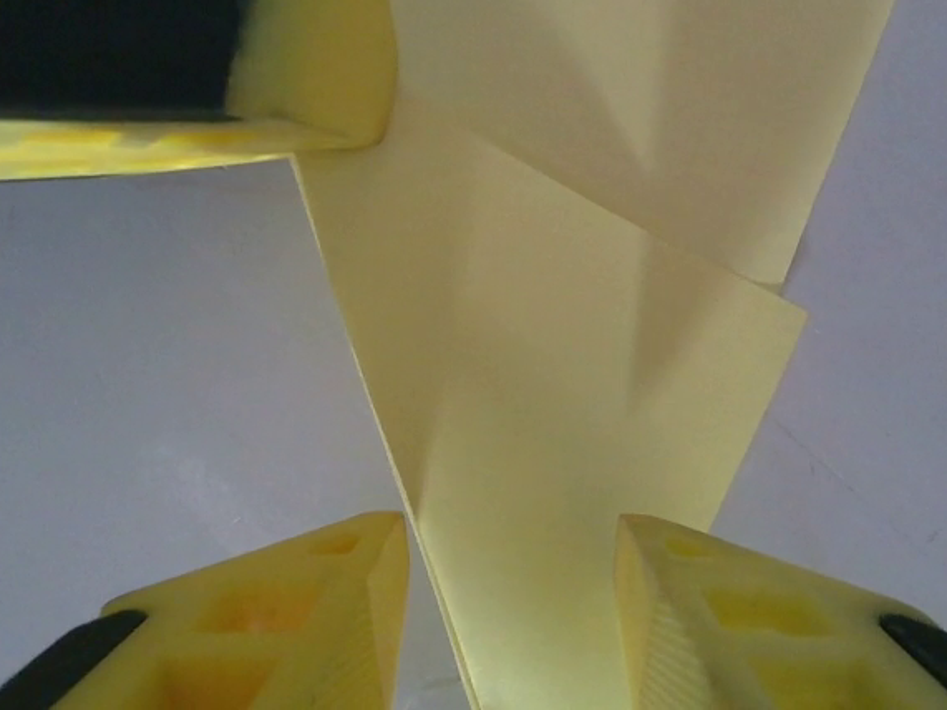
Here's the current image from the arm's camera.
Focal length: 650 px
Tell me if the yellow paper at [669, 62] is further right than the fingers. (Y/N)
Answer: Y.
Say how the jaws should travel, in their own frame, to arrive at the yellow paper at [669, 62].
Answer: 2.8 cm right, 6.0 cm up, 5.4 cm forward.
